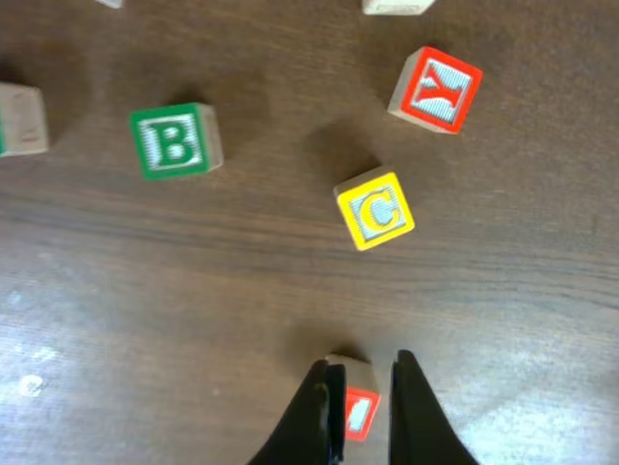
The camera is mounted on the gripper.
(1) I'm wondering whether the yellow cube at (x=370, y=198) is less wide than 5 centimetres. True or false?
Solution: True
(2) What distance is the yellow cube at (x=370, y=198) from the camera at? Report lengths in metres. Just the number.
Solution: 0.198
